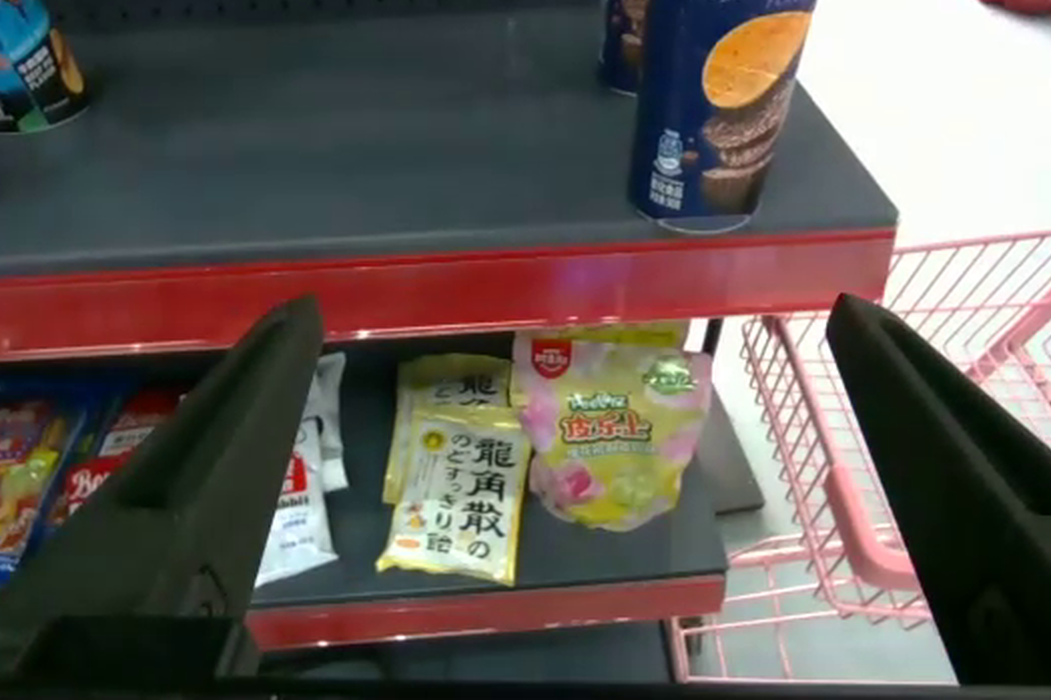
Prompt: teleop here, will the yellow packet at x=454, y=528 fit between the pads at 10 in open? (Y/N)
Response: Y

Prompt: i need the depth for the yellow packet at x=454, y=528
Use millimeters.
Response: That's 642 mm.

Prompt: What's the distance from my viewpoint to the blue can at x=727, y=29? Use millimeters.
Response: 241 mm, roughly.

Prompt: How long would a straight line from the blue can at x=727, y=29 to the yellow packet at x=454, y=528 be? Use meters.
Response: Somewhere around 0.518 m.

